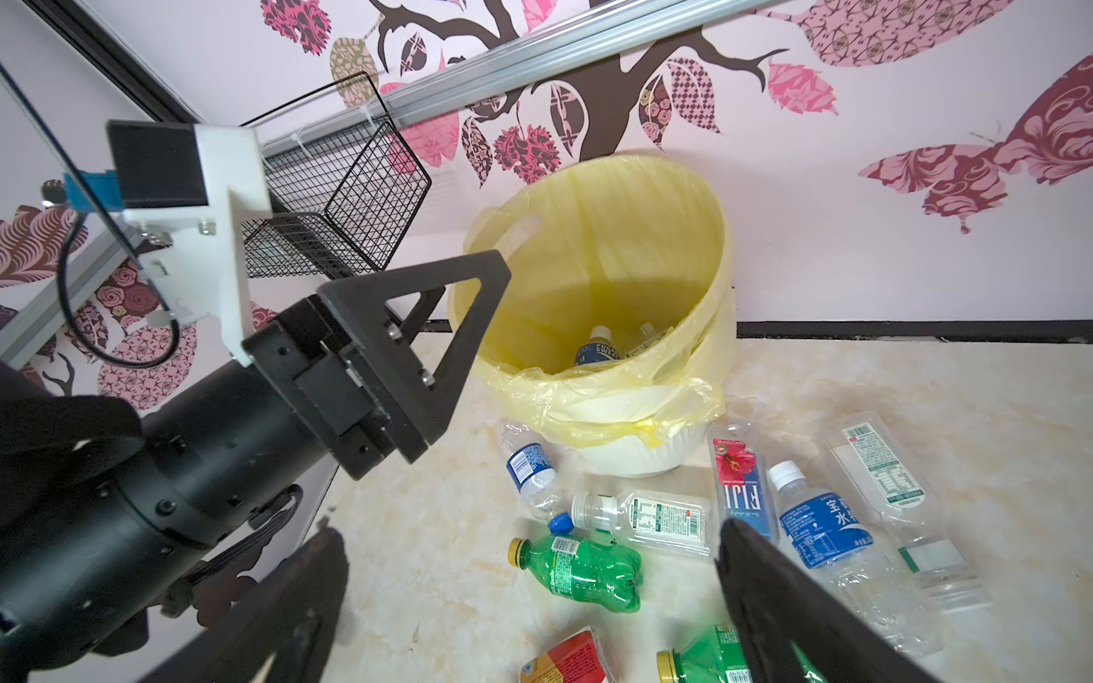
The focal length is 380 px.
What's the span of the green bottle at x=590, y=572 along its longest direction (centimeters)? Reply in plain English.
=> Around 15.8 cm, longest side.
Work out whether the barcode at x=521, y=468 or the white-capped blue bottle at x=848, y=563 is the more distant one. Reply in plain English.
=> Probably the barcode.
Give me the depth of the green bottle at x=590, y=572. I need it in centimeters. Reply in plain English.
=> I'd estimate 42.5 cm.
